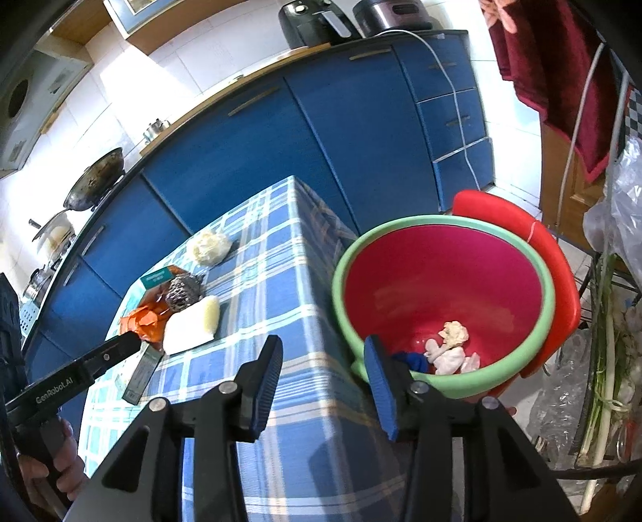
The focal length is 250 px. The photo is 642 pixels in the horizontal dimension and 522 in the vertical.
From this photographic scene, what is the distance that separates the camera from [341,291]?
26.0 cm

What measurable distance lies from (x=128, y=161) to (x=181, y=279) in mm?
1059

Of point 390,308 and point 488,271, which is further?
point 390,308

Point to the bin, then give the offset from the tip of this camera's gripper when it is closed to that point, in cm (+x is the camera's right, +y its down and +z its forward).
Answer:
(441, 277), offset (19.0, -3.8, 23.0)

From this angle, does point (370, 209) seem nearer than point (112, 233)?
No

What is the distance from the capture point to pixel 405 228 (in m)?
0.327

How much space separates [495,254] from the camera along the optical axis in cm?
27.1

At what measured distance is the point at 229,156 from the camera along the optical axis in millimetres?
577

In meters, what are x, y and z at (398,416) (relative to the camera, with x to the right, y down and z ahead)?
(0.025, 0.045, 0.068)

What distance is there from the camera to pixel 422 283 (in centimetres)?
37.3

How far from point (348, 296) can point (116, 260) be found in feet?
2.549

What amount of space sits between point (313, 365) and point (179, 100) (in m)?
1.212

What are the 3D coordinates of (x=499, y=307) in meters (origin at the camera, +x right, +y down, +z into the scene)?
(0.264, 0.044, 0.295)

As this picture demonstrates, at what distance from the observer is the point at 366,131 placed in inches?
25.82

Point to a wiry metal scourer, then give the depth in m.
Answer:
(183, 293), 0.271 m

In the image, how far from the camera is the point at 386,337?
392 mm

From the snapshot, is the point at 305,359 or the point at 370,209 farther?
the point at 370,209

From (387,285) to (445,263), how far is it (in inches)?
3.94

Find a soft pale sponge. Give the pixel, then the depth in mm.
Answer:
[193,325], 232 mm

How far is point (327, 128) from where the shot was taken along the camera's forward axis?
618mm
